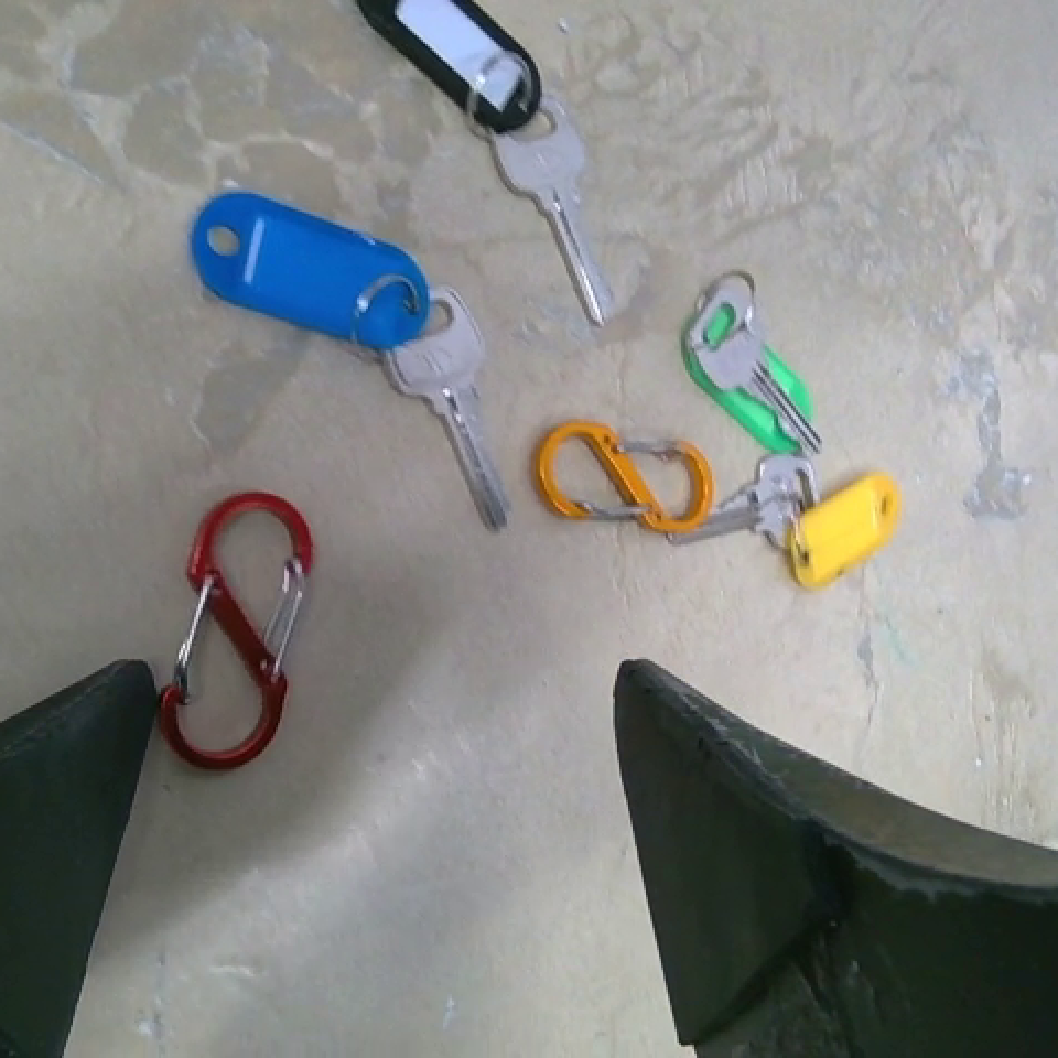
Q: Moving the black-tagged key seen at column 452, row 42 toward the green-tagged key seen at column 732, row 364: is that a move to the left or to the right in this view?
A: Right.
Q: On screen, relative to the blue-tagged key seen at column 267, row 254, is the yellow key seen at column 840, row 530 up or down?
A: Down.
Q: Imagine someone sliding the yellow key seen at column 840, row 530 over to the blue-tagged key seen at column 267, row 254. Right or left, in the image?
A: Left.
